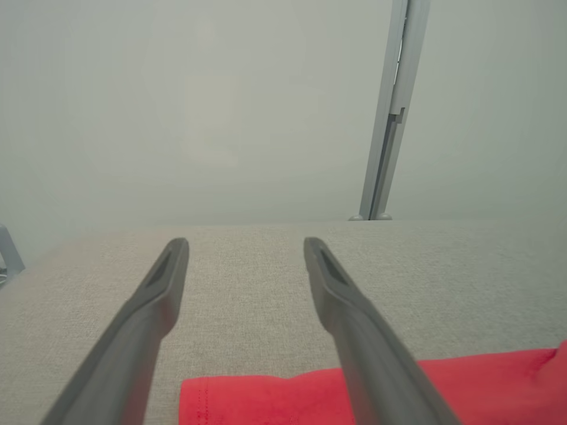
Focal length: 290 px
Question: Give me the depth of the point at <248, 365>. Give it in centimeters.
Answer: About 21.5 centimeters.

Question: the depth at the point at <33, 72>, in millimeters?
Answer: About 491 millimeters.

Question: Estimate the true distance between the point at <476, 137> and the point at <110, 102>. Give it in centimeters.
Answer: About 80.8 centimeters.

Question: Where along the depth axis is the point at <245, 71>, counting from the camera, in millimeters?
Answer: About 563 millimeters.

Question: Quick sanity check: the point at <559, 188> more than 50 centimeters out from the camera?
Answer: Yes.

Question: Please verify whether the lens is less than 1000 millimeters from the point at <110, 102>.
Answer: Yes.

